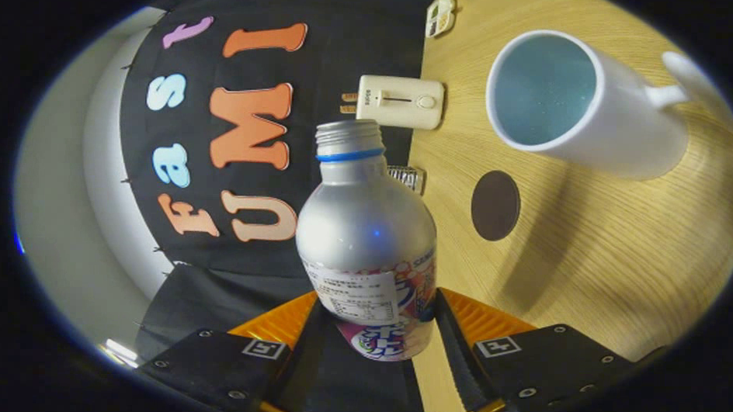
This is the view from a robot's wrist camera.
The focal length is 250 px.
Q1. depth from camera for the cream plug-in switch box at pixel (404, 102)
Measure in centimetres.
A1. Approximately 41.0 centimetres.

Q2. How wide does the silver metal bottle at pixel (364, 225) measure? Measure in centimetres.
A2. Approximately 6.1 centimetres.

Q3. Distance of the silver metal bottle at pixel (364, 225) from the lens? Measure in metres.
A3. Approximately 0.096 metres.

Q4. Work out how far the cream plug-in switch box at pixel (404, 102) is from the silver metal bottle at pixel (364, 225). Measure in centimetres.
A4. Approximately 38.5 centimetres.

